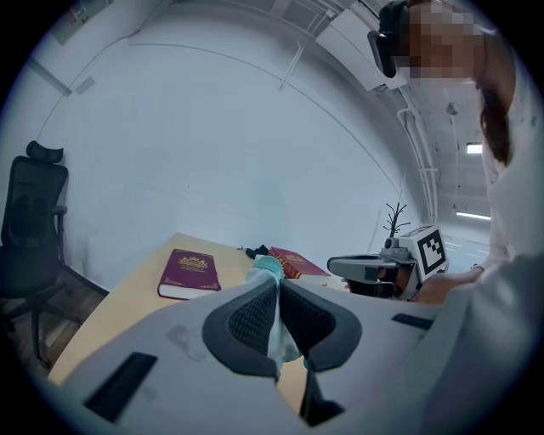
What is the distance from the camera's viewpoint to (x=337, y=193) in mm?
1094

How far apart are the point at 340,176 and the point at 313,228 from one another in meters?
0.553

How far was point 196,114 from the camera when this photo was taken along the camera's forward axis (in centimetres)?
59.7

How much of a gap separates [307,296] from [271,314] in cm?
3.9

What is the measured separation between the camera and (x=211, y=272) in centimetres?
37.0

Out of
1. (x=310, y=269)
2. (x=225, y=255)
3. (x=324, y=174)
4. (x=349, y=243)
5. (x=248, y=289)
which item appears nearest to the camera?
(x=248, y=289)

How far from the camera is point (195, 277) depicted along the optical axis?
0.310 meters

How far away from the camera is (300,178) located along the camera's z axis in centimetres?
93.2

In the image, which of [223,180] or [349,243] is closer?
[223,180]

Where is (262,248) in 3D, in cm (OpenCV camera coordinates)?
(-8.4, 22.0, 87.1)

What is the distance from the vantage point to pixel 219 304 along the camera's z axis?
62 mm

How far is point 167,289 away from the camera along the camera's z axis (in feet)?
0.771

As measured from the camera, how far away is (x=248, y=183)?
796 mm

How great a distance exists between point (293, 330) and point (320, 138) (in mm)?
1210

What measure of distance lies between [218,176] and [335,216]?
1.008 metres

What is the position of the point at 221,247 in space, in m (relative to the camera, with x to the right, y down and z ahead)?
(-0.319, 0.186, 0.731)

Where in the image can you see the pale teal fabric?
[276,333]

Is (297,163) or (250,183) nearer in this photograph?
(250,183)
